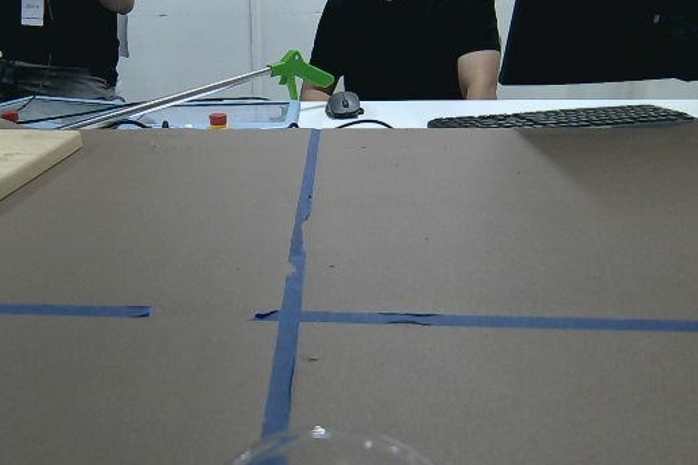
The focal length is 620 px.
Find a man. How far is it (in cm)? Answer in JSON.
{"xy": [407, 33], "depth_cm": 159.4}
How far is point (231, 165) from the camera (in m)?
0.563
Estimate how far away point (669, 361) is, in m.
0.273
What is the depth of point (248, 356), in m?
0.283
